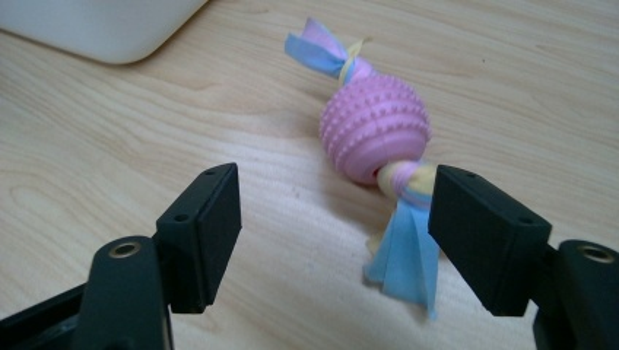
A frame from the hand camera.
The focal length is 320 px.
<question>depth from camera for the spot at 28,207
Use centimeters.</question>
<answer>around 18.1 cm</answer>
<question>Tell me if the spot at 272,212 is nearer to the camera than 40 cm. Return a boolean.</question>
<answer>true</answer>
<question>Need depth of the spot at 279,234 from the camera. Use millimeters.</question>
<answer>around 172 mm</answer>
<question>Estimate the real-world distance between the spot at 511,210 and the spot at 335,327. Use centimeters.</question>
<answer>around 10.6 cm</answer>
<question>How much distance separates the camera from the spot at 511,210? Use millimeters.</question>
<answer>around 71 mm</answer>
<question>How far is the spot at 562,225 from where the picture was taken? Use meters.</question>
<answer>around 0.175 m</answer>
